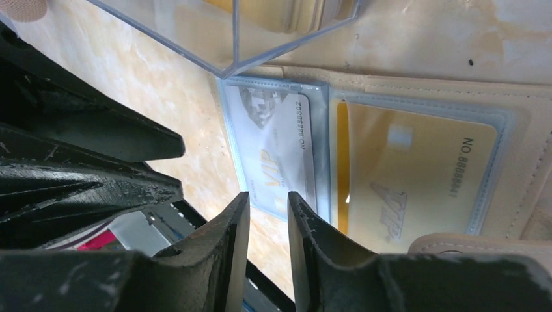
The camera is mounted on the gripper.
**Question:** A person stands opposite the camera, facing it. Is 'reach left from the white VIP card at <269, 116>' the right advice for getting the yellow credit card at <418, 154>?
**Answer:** yes

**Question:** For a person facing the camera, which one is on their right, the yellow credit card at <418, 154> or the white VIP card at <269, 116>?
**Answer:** the white VIP card

